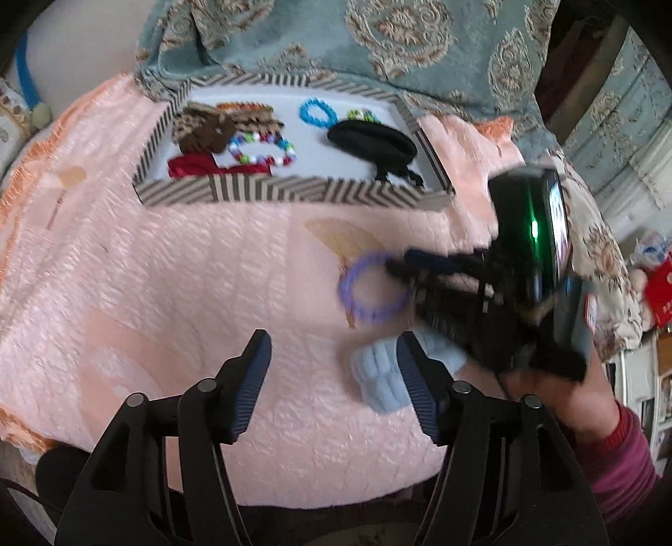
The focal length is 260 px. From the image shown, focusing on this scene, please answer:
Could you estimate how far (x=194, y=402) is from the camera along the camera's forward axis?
0.065m

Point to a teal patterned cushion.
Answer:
(378, 46)

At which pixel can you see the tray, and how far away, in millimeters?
[294,193], 227 millimeters

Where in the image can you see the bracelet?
(369, 290)

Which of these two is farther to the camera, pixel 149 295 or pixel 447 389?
pixel 149 295

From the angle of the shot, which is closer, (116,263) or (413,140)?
(116,263)

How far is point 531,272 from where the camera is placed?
0.100 metres

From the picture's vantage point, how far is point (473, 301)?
14.7cm

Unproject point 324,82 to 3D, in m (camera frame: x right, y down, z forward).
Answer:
(-0.012, -0.291, 0.312)

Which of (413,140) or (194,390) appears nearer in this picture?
(194,390)

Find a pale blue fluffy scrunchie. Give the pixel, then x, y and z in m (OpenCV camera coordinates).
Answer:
[386, 378], at (0.033, 0.064, 0.149)

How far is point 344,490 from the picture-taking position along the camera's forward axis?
15.4 centimetres

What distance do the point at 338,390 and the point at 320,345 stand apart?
0.036 m

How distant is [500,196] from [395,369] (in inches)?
4.58

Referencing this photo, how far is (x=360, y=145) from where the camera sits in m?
0.275

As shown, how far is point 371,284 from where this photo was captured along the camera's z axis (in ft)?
0.727

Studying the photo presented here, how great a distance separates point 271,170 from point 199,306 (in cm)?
15.6

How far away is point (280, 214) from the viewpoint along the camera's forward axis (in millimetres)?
233

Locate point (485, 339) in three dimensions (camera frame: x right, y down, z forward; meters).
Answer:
(0.083, 0.035, 0.119)

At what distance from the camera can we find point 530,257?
9.8 centimetres

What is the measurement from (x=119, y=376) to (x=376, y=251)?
0.248 metres
